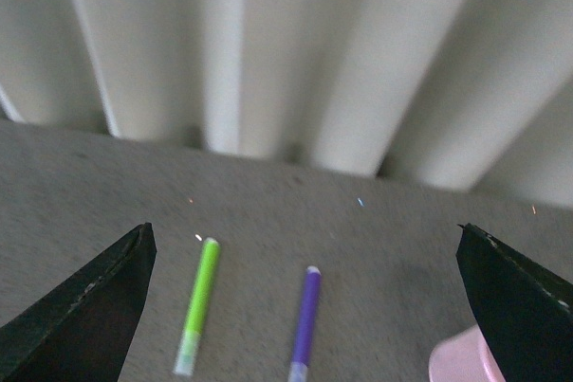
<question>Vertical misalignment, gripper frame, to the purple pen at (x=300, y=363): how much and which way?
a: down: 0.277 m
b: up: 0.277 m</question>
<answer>a: down: 0.277 m</answer>
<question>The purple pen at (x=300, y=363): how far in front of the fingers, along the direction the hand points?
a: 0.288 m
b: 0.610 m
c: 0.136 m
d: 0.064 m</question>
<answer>c: 0.136 m</answer>
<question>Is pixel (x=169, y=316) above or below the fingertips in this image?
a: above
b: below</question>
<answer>b: below</answer>
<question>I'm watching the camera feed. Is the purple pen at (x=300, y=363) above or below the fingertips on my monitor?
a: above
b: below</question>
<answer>b: below</answer>
